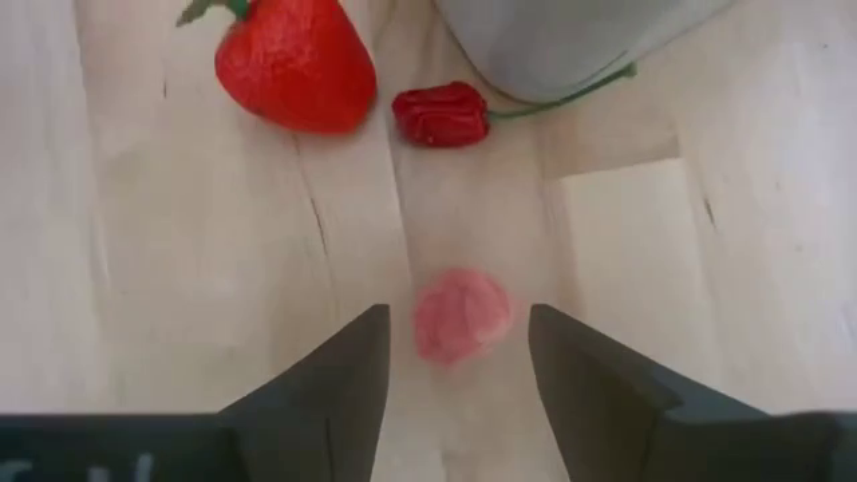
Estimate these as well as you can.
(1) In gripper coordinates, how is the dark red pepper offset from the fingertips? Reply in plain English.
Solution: It's 1 cm left, 5 cm up and 4 cm forward.
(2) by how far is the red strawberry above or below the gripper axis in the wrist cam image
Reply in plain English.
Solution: 6 cm up in the wrist view.
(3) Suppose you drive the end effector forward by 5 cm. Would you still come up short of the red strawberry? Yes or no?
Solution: no
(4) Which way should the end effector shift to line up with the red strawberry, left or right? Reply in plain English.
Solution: Left, as far as I can tell.
